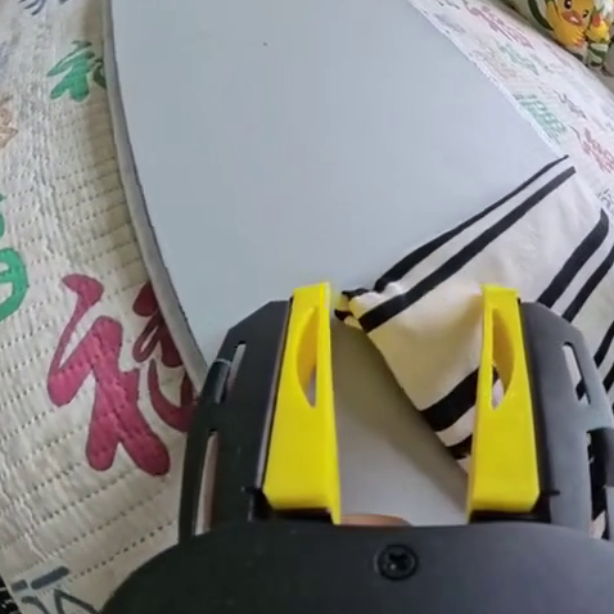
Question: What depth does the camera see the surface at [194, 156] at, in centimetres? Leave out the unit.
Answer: 22.8

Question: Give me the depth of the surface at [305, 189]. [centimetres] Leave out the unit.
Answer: 24.0

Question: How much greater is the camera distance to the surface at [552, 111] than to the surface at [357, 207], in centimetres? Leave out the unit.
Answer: 24.8

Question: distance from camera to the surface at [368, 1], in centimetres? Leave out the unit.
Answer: 43.3

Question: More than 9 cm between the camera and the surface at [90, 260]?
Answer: yes

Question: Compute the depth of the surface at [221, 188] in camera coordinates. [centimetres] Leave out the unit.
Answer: 22.3

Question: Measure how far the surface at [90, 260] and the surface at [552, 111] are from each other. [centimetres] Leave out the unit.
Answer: 72.1

